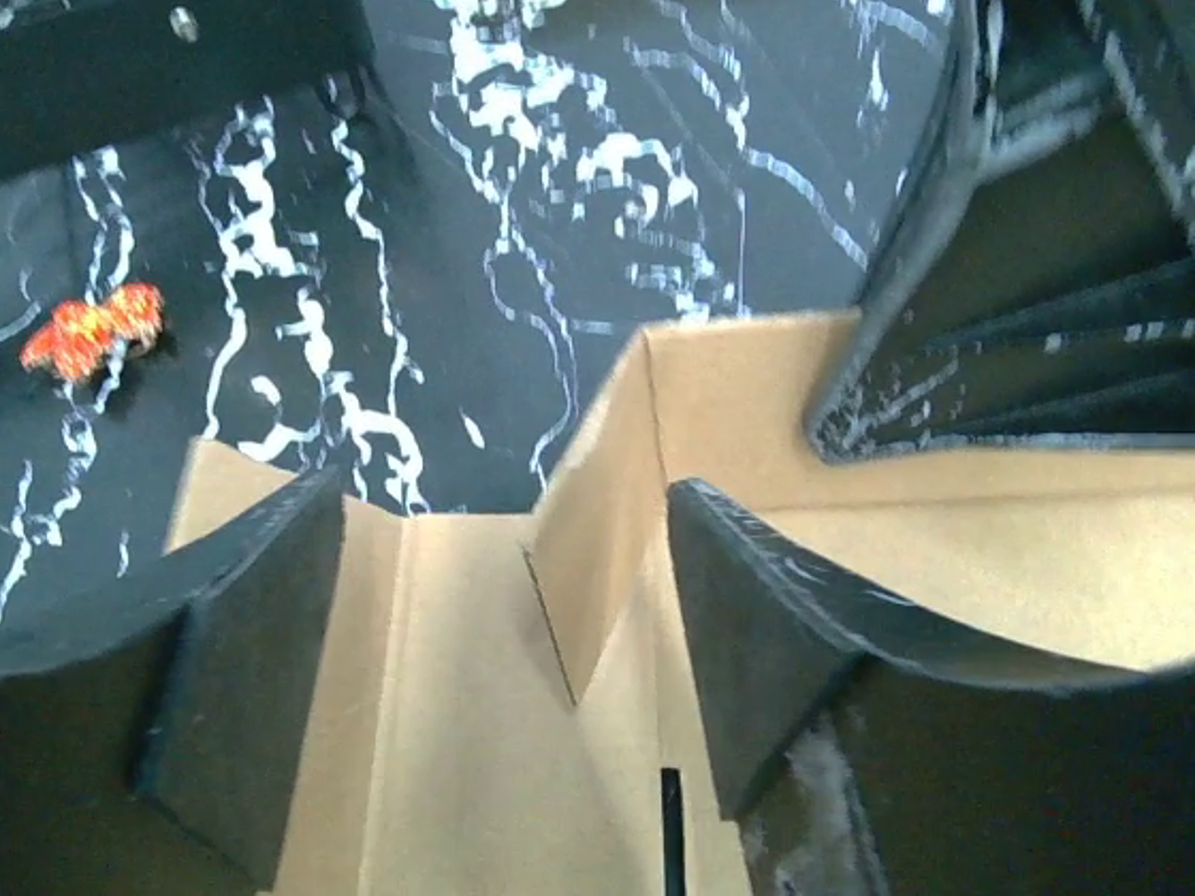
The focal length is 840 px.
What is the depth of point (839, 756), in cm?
7.9
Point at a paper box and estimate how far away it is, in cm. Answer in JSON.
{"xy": [457, 773], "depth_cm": 18.2}
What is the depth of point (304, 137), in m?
0.322
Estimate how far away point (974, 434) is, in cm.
15.9
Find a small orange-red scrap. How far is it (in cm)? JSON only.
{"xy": [82, 331], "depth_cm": 27.1}
